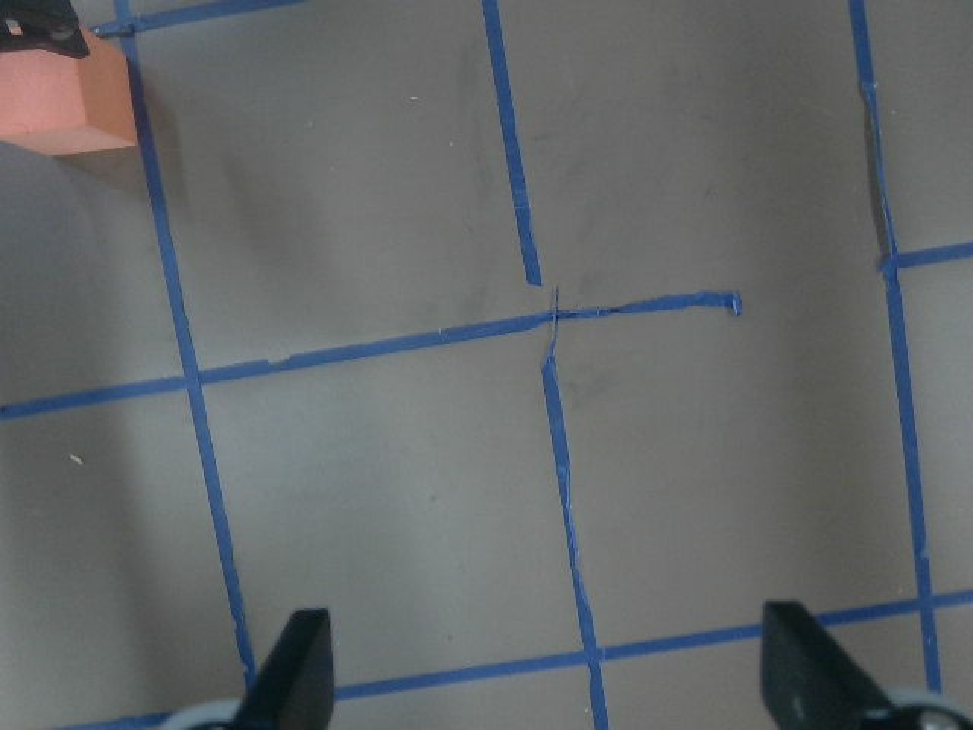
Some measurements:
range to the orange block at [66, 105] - 41.4 cm
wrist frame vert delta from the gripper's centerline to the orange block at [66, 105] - Up 18.5 cm
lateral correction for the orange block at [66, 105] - Left
